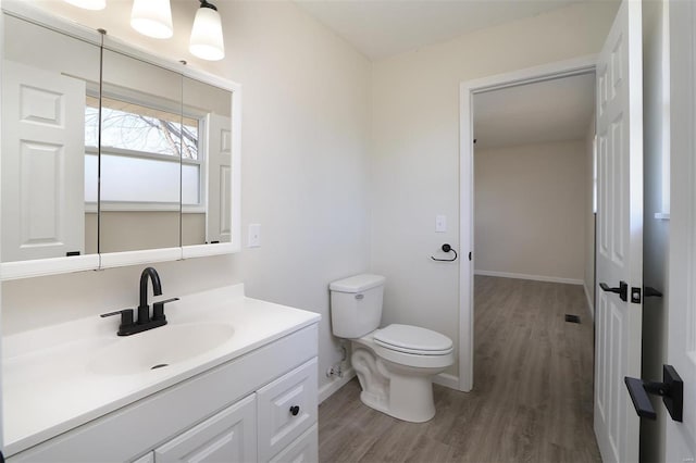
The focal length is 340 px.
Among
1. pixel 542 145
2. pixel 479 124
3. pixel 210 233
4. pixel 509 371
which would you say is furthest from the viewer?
pixel 542 145

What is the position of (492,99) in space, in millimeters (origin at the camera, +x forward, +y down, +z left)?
(3527, -1387, -1512)

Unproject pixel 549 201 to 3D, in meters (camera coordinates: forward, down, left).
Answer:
(5.75, -0.51, -3.45)

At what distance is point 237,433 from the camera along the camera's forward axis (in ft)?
3.38

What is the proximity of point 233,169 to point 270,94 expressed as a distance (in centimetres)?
53

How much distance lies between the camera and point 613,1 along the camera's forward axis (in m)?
1.82

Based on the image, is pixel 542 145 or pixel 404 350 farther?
pixel 542 145

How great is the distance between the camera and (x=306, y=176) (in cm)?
204

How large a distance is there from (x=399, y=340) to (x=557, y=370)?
4.95 feet

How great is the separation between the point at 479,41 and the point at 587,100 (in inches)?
87.5

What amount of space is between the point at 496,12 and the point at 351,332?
215cm

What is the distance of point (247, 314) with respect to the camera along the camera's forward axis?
137cm

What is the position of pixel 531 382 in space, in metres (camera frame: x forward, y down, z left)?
(2.42, 1.08, -1.32)

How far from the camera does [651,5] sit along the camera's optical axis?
1.39 metres

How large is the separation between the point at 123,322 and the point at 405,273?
1.84m

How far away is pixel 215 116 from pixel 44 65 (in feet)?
1.90

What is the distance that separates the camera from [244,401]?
1.05m

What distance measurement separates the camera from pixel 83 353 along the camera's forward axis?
1.01 m

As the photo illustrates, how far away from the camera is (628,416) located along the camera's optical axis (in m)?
1.27

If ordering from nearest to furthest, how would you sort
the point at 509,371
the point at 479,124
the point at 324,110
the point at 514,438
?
the point at 514,438, the point at 324,110, the point at 509,371, the point at 479,124

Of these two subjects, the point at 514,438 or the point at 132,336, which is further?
the point at 514,438

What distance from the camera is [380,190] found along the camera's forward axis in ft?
8.66

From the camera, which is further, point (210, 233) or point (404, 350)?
point (404, 350)
